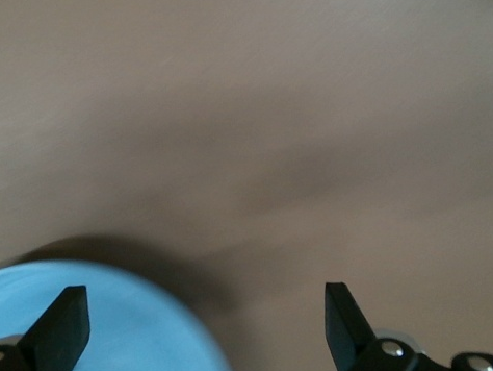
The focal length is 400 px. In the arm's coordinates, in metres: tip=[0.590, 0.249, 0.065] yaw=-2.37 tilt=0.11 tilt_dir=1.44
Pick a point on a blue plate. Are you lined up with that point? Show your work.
Blue plate: pixel (149, 345)
Spot straight below the gripper: (224, 224)
Error right in the picture ≈ -0.046 m
Error up in the picture ≈ -0.076 m
Picture right, in the arm's axes = (cos(yaw), sin(yaw)) = (cos(-2.37), sin(-2.37)) = (-0.717, -0.697)
Picture up, in the arm's axes = (-sin(yaw), cos(yaw)) = (0.697, -0.717)
Move = error right × picture right + error up × picture up = -0.046 × (-0.717, -0.697) + (-0.076) × (0.697, -0.717) = (-0.020, 0.087) m
New position = tip + move = (0.590, 0.249) + (-0.020, 0.087) = (0.570, 0.336) m
Length of the move = √((-0.020)² + 0.087²) = 0.089 m
Lined up (within 0.02 m)? 0.089 ≥ 0.02, so no
